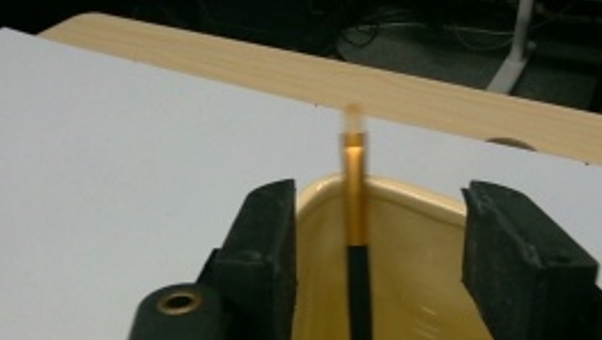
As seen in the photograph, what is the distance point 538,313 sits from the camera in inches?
2.75

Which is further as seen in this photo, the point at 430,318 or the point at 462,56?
the point at 462,56

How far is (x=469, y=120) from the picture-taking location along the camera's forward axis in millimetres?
397

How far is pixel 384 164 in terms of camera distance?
1.092 ft

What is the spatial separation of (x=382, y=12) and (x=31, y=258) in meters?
1.91

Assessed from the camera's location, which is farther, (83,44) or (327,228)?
(83,44)

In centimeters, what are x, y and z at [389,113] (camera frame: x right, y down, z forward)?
(7.5, -4.7, 41.6)

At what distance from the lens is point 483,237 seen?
90 millimetres

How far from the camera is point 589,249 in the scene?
10.20 inches

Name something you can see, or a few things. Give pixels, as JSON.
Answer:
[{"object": "pencil", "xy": [354, 295]}]

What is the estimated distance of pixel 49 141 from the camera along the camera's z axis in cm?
40.0

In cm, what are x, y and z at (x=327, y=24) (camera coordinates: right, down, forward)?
(9.7, -51.2, 177.6)

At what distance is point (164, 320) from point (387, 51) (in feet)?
5.95

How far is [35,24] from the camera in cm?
140.9

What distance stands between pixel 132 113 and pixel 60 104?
7.1cm

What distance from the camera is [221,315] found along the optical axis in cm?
6.7

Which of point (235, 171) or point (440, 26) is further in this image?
point (440, 26)

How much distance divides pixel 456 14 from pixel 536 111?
67.54 inches
